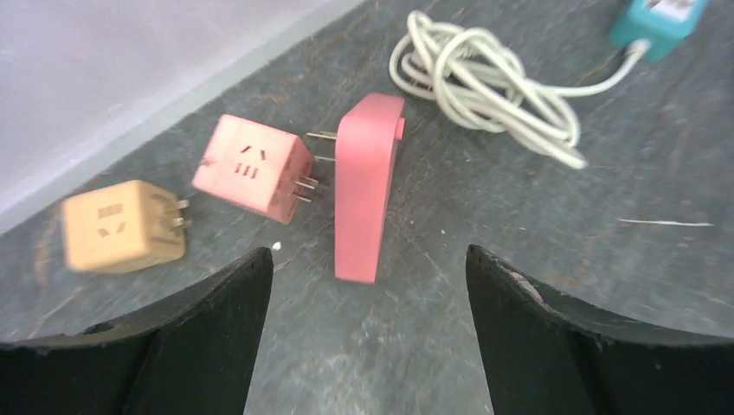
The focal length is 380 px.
To nest the pink cube adapter onto the socket, which horizontal direction must the pink cube adapter move as the camera sees it: right or left?
Answer: right
Without any mirroring error, which side of the gripper does the pink cube adapter show up on in the camera image, left or right?
Answer: left
